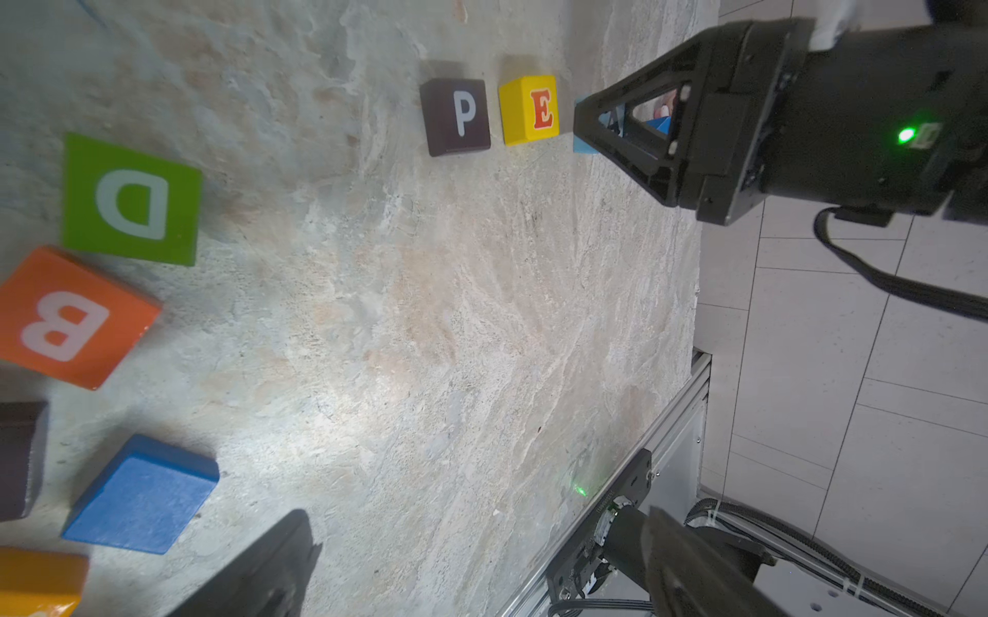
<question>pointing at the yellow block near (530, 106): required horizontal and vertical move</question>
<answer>2.7 cm to the right, 10.2 cm up.</answer>
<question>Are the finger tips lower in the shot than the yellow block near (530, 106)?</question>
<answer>Yes.</answer>
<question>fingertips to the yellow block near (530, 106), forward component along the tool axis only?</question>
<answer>14.9 cm.</answer>
